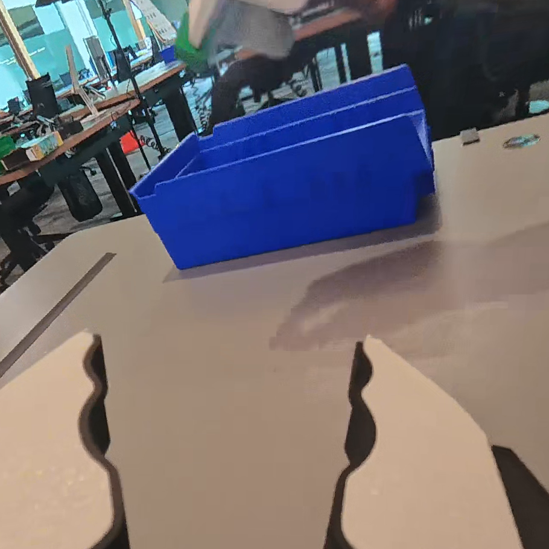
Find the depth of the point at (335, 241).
about 52.0 cm
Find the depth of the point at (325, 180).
about 48.5 cm
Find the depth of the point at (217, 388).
about 35.4 cm
